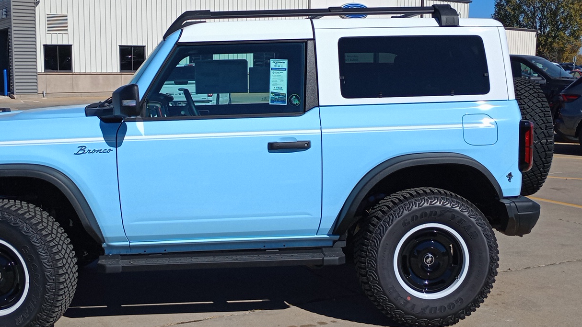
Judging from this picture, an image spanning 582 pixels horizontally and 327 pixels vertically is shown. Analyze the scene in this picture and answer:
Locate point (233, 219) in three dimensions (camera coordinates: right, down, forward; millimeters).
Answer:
(-370, 361, 4424)

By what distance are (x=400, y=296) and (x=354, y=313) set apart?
1.63 ft

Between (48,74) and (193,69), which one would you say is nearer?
(193,69)

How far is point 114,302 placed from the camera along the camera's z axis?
16.8 feet

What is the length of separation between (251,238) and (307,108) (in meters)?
0.91

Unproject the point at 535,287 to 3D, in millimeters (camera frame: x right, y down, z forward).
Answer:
(1885, 962, 5527)

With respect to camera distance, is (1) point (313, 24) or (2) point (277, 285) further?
(2) point (277, 285)

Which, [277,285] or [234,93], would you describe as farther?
[277,285]

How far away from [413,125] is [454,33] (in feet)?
2.27

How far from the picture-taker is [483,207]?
503cm

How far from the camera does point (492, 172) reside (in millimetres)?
4635

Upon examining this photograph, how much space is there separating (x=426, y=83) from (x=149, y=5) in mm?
29258

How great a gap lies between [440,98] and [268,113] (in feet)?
3.71

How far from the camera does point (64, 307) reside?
14.2 feet

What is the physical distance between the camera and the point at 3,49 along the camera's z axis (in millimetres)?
34288

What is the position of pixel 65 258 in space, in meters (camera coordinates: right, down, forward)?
(-1.42, 0.60, 4.29)

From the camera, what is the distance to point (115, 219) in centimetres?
433

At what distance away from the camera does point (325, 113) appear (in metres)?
4.46

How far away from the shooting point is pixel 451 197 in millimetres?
4629

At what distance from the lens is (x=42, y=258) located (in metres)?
4.21

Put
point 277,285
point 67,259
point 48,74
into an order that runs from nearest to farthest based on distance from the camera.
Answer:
1. point 67,259
2. point 277,285
3. point 48,74

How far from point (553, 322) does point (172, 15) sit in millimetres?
29856

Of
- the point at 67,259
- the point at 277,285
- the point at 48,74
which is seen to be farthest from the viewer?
the point at 48,74
